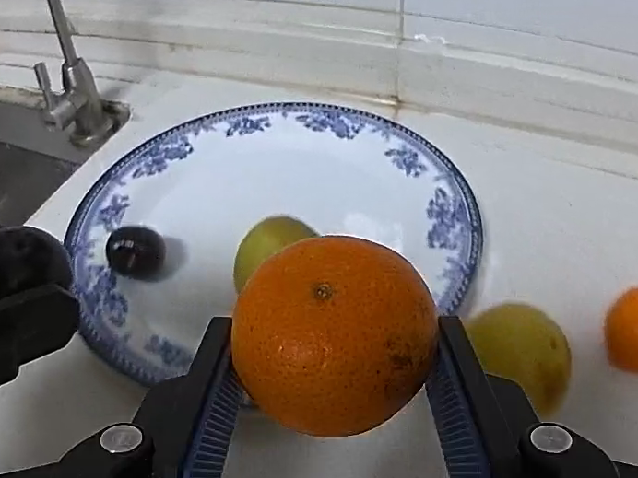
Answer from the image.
How far is the large orange at (333, 320) from the faucet at (76, 112)? A rough figure will do. -> 35 centimeters
How far is the yellow fruit at (517, 341) from the blue-patterned white plate at (343, 170)? A rough figure will do. -> 16 centimeters
Give me the width of the large orange at (333, 320), please. A rough figure will do. -> 4 centimeters
